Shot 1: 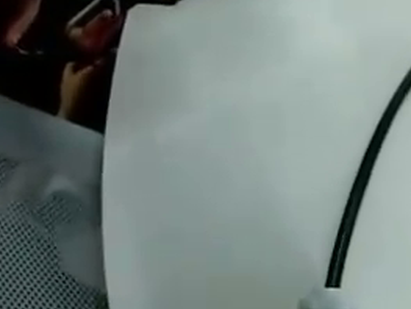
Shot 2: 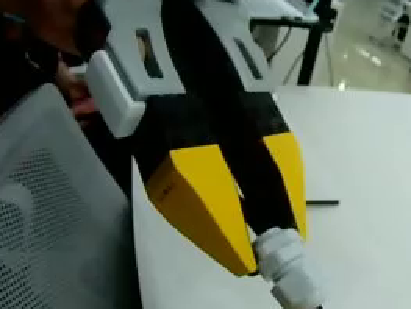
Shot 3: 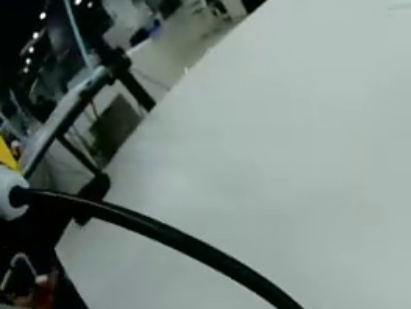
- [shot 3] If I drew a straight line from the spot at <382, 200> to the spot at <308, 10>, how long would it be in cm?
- About 54.8 cm.
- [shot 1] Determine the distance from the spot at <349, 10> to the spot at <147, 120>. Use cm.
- About 17.9 cm.
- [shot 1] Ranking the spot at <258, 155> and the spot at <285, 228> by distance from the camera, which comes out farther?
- The spot at <258, 155>.
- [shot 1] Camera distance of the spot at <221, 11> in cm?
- About 31.6 cm.
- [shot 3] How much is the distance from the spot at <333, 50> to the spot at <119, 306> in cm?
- About 42.4 cm.
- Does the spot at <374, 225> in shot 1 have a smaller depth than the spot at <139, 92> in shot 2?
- Nope.
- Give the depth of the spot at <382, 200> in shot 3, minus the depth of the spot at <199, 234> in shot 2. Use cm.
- 9.8 cm.
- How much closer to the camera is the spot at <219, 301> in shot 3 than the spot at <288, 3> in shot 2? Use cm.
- 41.6 cm.
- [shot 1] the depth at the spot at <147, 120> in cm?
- About 26.4 cm.
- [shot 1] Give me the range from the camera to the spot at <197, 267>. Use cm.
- About 16.5 cm.
